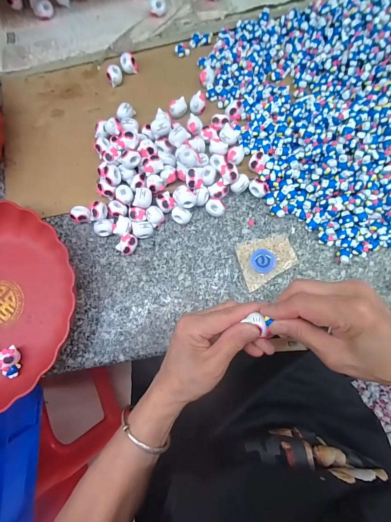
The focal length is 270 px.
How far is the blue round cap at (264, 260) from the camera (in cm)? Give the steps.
Opposite edges: (249, 261), (276, 261)
Actual size ≈ 3.3 cm
Apparent size = 276 - 249 = 27 px
Depth = focal length * actual size / apparent size = 270 * 3.3 / 27 = 33.0 cm
